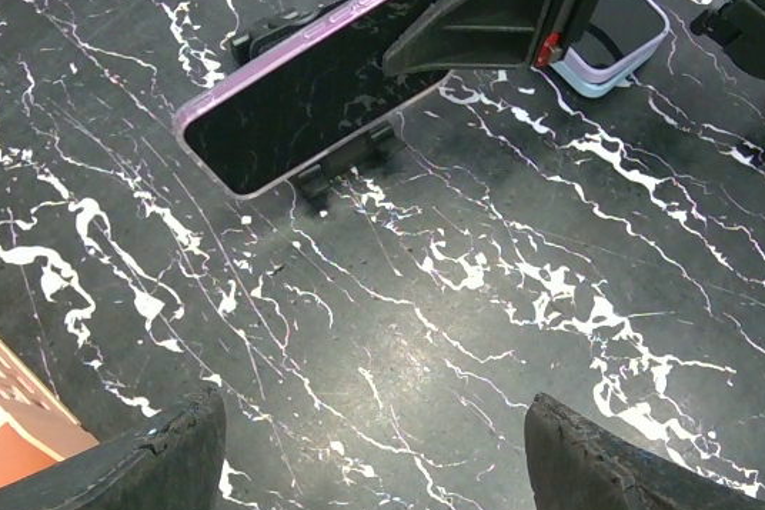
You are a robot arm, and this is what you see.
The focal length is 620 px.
Q1. Select left or right: where is the gripper relative to the phone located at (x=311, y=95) in the picture?
1: right
2: left
A1. 1

Q2. In this gripper-camera shot, is the lavender case located at (x=203, y=110) positioned within 50 cm of the fingertips, measured point to point?
1: Yes
2: No
A2. 1

